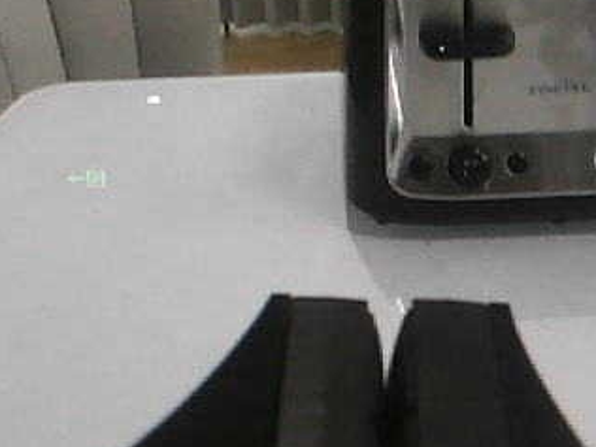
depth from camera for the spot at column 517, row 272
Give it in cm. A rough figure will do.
approximately 53 cm
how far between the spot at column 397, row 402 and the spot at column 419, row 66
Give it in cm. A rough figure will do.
approximately 45 cm
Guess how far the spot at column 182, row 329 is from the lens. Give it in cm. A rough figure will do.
approximately 50 cm
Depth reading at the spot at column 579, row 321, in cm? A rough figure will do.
approximately 47 cm
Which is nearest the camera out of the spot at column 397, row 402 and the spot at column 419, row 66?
the spot at column 397, row 402
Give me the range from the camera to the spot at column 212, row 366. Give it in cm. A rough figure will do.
approximately 47 cm
